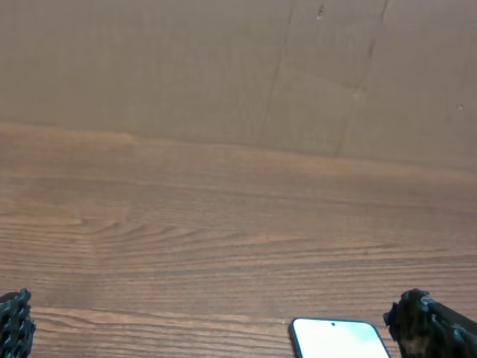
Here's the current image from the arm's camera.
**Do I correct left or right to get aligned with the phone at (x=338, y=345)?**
right

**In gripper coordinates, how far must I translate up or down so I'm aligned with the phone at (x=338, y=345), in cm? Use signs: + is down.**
17.2

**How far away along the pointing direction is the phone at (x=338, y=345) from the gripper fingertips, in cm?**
13.2

